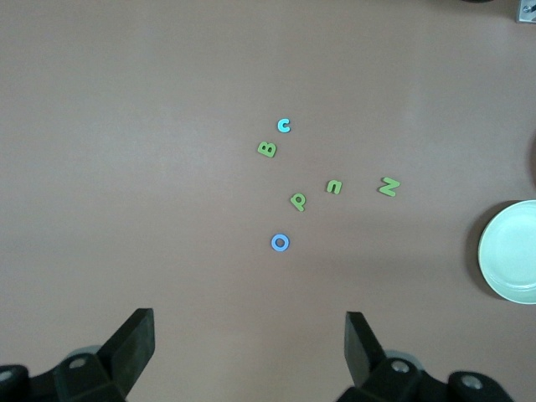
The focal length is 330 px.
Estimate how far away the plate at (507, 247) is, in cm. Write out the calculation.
True span ≈ 17.1 cm
Edges: (507, 208), (507, 298)
Span in the image = 298 - 208 = 90 px
Distance = focal length · true span / span in the image = 330 · 17.1 / 90 = 62.7 cm
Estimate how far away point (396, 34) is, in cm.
59.6
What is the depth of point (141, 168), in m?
0.618
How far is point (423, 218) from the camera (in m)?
0.620
